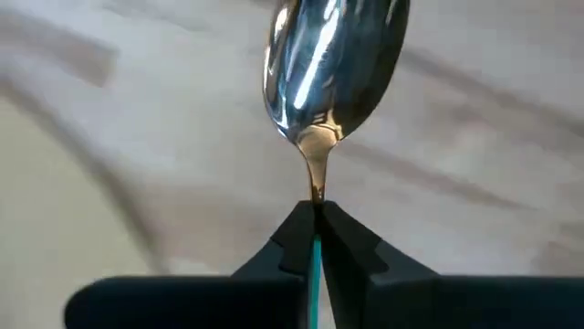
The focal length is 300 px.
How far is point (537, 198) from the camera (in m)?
0.140
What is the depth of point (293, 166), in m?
0.140
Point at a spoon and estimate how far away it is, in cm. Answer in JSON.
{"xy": [335, 42], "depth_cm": 8.7}
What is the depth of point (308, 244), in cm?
7.0
